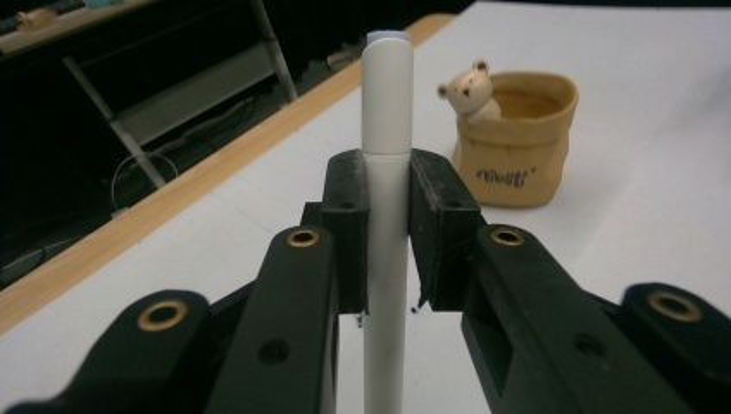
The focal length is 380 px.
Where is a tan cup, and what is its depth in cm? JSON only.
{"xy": [511, 150], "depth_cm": 24.4}
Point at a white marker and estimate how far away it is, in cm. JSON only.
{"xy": [388, 50], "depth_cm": 8.8}
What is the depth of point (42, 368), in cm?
26.1
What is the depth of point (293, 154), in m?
0.397
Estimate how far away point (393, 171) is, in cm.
9.7
